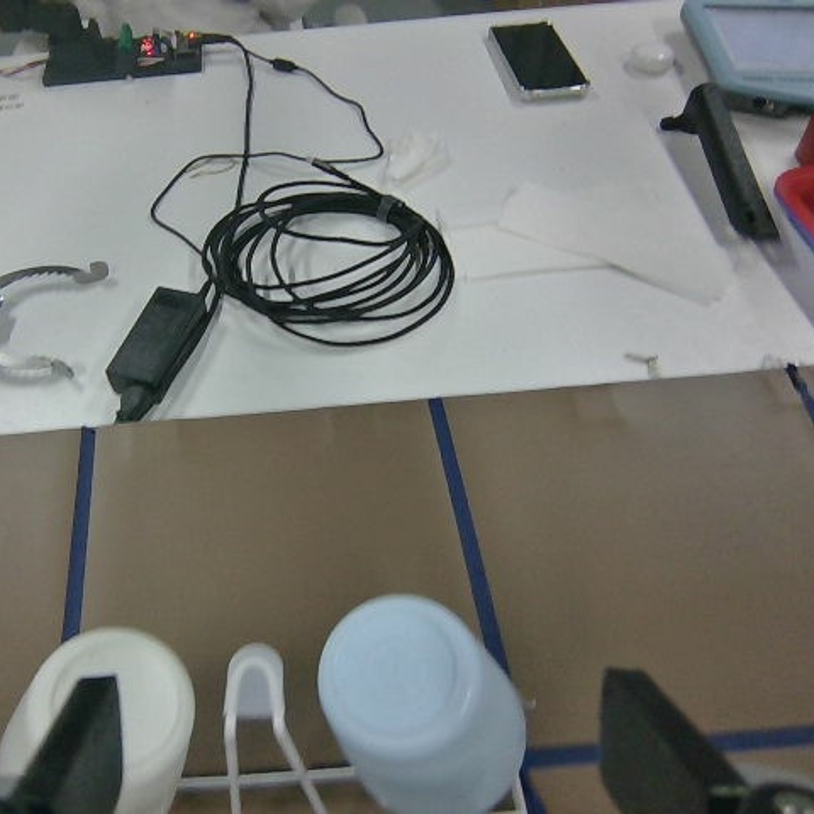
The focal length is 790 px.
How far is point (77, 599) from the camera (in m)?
0.464
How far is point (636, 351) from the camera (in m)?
0.648
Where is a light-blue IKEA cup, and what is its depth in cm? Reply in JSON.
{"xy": [421, 708], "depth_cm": 26.7}
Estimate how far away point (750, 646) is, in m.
0.421
